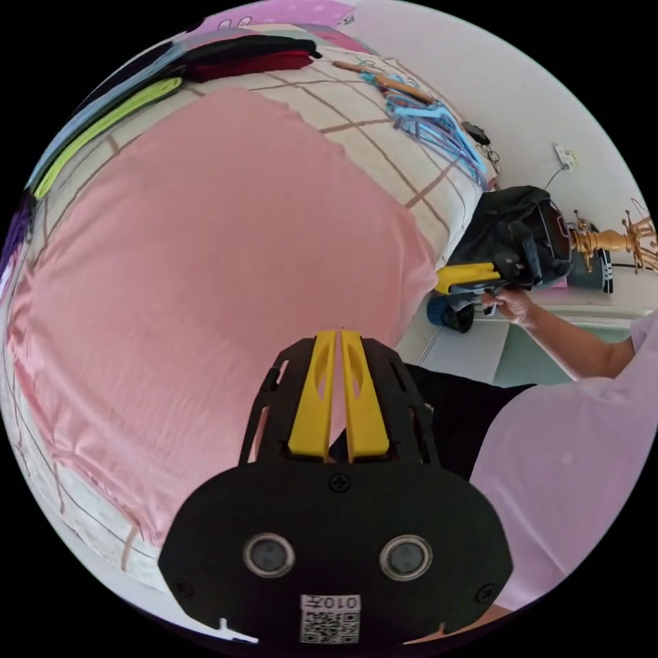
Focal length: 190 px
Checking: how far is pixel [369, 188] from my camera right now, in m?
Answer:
About 0.263 metres.
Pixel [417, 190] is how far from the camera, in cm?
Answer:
Its depth is about 30.9 centimetres.
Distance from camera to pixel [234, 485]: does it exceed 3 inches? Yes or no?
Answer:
no
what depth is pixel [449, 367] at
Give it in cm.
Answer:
Close to 124.1 centimetres.
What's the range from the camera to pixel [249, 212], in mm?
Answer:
Close to 195 millimetres.
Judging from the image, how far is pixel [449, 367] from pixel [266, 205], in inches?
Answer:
Around 57.6 inches.
